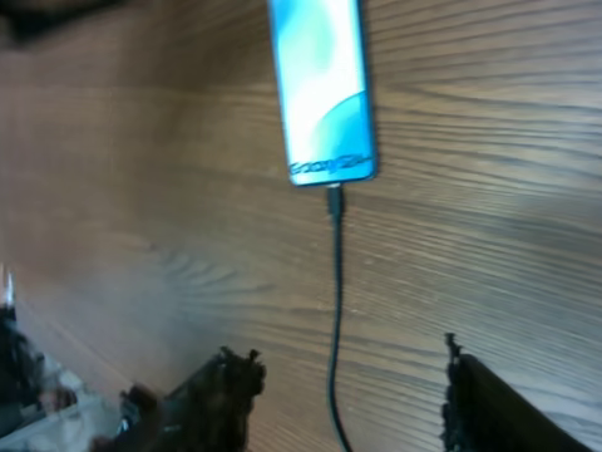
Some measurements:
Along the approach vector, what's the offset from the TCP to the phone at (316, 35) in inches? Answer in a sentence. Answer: Along the tool axis, the phone sits beyond the tool tip by 9.3 inches.
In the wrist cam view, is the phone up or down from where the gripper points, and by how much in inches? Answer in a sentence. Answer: The gripper's vertical error to the phone, expressed in its own frame, is 2.9 inches up.
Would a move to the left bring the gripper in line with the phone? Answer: Yes.
